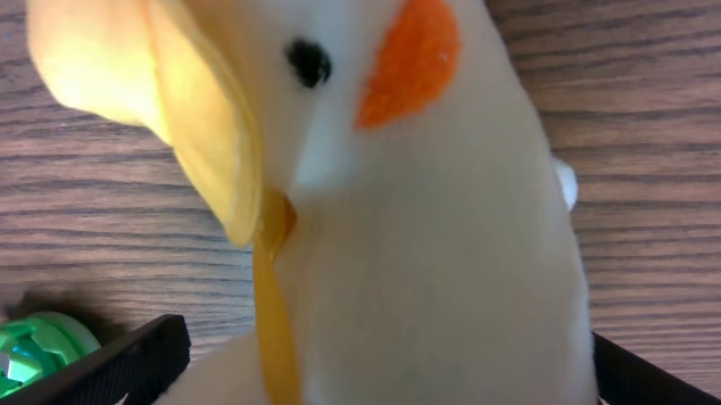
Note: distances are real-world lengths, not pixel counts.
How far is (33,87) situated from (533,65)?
0.12m

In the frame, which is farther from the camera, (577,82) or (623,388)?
(577,82)

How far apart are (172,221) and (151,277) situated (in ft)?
0.09

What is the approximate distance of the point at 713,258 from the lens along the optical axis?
112 mm

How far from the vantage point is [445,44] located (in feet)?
0.15

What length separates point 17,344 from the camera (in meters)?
0.11

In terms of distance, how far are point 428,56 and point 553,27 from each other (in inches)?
2.06

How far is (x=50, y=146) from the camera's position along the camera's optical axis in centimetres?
9.8

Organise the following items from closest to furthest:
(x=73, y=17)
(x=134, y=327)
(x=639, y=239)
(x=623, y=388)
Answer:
(x=73, y=17)
(x=623, y=388)
(x=639, y=239)
(x=134, y=327)

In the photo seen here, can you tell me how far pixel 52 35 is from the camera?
3.8 centimetres

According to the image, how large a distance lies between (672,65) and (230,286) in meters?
0.14

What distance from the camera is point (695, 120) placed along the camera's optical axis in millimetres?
89

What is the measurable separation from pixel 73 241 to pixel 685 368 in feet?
0.73

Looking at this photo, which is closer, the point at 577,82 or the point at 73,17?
the point at 73,17

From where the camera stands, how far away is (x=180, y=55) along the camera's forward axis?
3.3 centimetres

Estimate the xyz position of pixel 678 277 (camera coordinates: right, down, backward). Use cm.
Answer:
(10.0, 2.3, -11.6)

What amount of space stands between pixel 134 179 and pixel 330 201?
7.9 cm

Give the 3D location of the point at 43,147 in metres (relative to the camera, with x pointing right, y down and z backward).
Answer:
(-0.086, -0.015, -0.098)

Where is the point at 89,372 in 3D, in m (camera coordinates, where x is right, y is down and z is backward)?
(-0.047, 0.029, -0.063)

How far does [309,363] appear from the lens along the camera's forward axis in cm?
5.3

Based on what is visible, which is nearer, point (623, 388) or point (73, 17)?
point (73, 17)

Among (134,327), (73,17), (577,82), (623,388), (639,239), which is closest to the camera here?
(73,17)

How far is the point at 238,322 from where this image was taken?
13.4 centimetres
